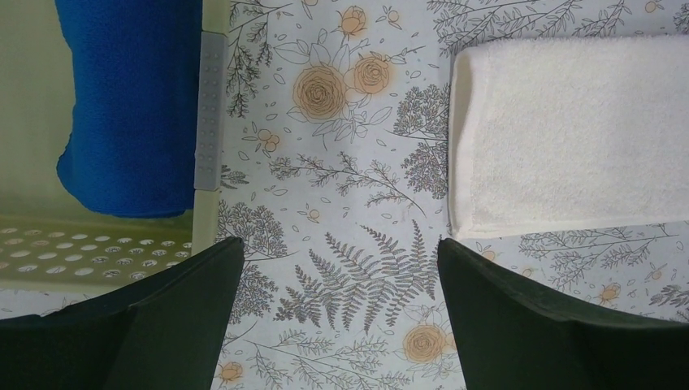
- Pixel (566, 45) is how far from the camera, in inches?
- 10.6 inches.
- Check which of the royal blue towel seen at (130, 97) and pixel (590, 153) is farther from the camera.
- Pixel (590, 153).
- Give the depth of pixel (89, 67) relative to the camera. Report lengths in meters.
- 0.184 meters.
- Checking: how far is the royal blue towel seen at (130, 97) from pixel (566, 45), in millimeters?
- 308 millimeters.
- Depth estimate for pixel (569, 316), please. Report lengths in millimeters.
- 67 millimeters.
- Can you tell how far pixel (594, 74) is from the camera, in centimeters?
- 27.7 centimeters.
